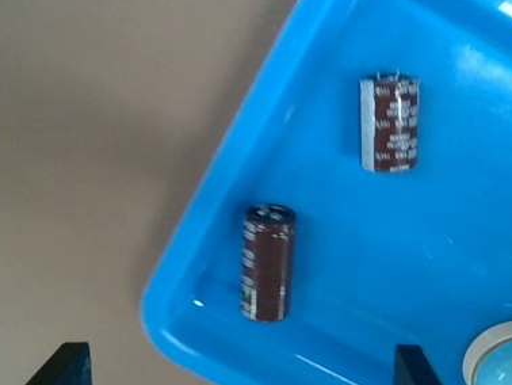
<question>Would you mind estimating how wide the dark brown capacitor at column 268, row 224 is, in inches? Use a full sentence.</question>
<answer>The estimated width of the dark brown capacitor at column 268, row 224 is 1.1 inches.</answer>
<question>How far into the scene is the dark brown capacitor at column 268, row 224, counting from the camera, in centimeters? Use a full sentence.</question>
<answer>The camera sees the dark brown capacitor at column 268, row 224 at a depth of 27.7 centimeters.</answer>
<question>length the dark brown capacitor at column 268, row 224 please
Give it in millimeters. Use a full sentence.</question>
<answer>End to end, the dark brown capacitor at column 268, row 224 spans about 66 millimeters.</answer>
